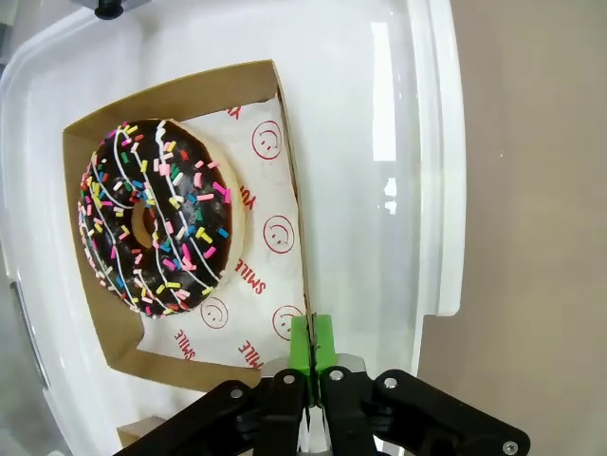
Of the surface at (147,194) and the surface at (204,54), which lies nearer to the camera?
surface at (147,194)
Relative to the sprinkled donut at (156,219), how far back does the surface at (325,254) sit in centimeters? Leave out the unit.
3.5
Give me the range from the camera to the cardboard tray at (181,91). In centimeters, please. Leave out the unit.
14.2
